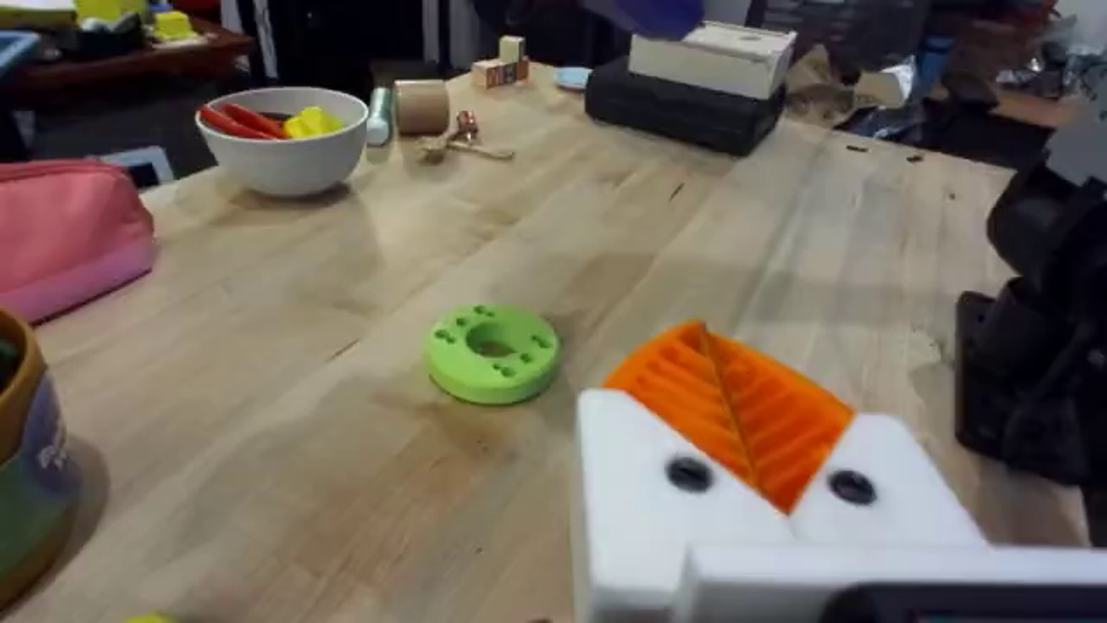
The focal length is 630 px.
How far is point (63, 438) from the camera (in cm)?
29.5
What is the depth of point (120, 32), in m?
1.253
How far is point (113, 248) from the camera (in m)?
0.464
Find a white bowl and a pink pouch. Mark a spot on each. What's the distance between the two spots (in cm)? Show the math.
White bowl: at (294, 166), depth ≈ 55.9 cm
Pink pouch: at (75, 217), depth ≈ 44.5 cm
Offset in the image plane ≈ 12.6 cm
Depth offset = 55.9 - 44.5 = 11.4 cm
Total distance = √(offset in the image plane² + depth offset²) = √(12.6² + 11.4²) = 17.0 cm
